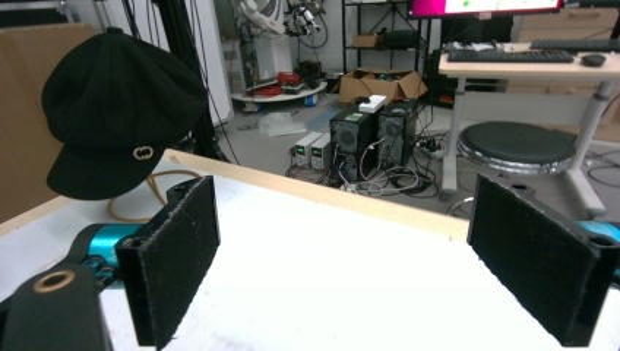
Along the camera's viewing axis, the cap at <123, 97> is 39.6 centimetres out.
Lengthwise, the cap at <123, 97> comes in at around 24.4 centimetres.
